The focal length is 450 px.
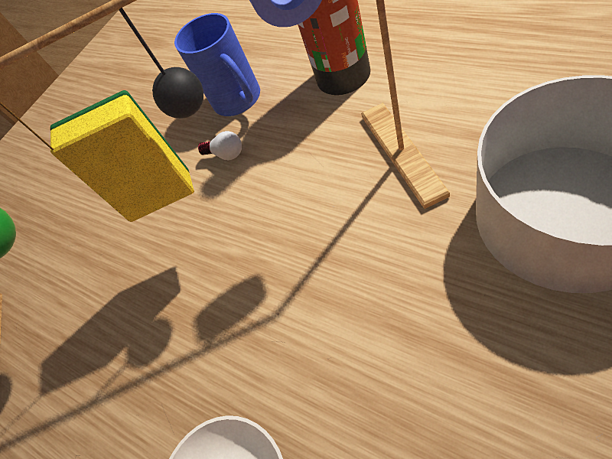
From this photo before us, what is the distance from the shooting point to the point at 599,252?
12.90 inches

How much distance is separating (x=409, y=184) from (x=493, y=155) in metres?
0.09

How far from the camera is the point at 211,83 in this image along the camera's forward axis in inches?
23.32

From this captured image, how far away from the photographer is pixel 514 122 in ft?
1.41

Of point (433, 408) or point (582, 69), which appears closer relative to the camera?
point (433, 408)

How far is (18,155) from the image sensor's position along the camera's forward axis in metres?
0.74

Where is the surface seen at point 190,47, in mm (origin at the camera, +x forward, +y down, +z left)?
(606, -245, 155)

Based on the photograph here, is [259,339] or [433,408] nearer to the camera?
[433,408]

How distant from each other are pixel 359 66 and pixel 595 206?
0.32 metres

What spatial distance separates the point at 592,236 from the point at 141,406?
0.47 metres

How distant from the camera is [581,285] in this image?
0.38 meters

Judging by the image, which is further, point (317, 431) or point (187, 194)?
point (187, 194)

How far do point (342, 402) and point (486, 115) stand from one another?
0.36 metres

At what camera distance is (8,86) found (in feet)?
6.99

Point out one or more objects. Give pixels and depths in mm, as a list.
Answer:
- mug [218,63]: 569 mm
- sponge [122,156]: 387 mm
- bulb [222,146]: 568 mm
- ball [177,92]: 344 mm

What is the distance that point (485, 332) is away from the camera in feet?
1.32

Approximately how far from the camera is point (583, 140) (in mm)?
453

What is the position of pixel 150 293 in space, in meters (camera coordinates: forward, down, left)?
(0.524, 0.075, 0.182)
